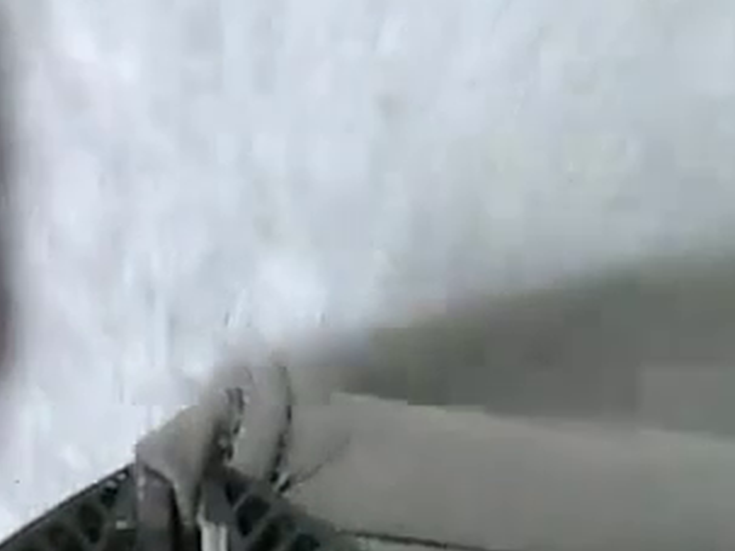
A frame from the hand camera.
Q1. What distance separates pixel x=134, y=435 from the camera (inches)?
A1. The depth is 9.8in.

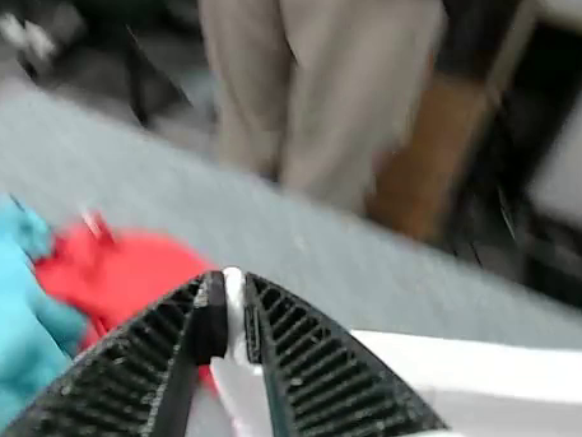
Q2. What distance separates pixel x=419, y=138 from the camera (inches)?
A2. The depth is 40.4in.

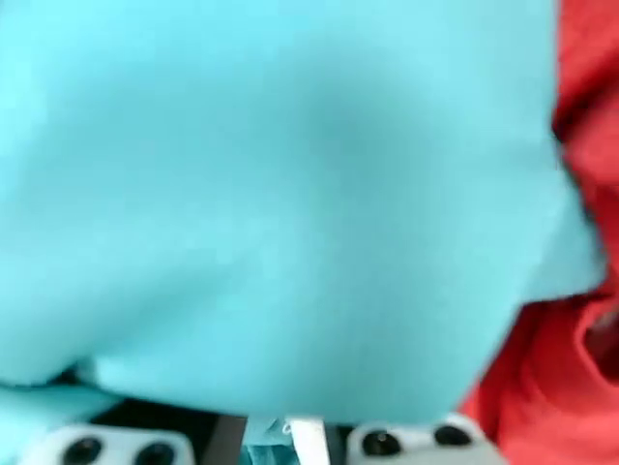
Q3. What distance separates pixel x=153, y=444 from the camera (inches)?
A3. The depth is 2.8in.

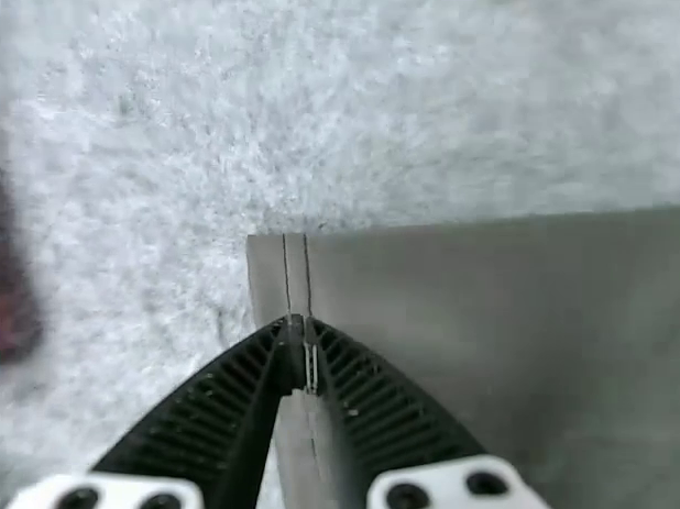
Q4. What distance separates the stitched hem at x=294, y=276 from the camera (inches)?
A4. The depth is 6.5in.

